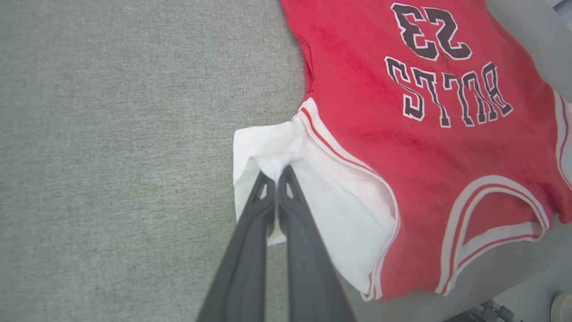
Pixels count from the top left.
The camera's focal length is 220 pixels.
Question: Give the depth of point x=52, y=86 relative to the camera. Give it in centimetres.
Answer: 14.8 centimetres

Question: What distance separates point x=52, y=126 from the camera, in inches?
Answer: 5.5 inches

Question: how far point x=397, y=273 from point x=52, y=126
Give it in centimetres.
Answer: 26.8 centimetres

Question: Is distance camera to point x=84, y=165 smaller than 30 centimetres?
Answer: yes

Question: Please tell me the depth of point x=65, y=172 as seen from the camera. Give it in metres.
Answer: 0.135 metres

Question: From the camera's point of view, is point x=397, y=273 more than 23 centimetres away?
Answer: no

